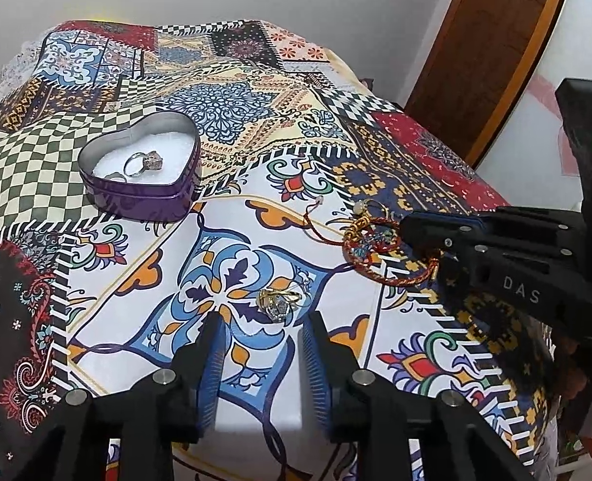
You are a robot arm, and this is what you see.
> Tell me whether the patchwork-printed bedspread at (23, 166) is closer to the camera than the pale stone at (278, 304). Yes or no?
no
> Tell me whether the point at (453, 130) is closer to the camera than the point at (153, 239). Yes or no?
no
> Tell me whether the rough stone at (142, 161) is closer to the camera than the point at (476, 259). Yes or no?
no
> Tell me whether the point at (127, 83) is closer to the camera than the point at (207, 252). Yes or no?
no
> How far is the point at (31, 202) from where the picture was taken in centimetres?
16.7 centimeters
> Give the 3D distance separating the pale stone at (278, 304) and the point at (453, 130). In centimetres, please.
197.1 centimeters
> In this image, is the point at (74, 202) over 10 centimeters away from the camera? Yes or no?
yes
